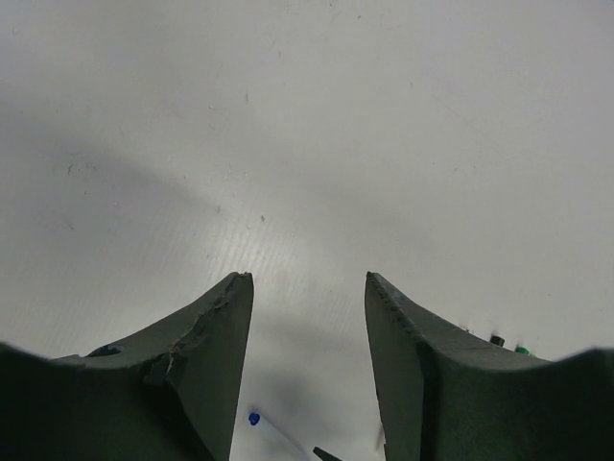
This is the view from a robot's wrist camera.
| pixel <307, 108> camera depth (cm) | 30.2 |
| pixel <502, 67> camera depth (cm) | 39.3 |
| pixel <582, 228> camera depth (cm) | 48.7 |
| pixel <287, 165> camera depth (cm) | 29.9 |
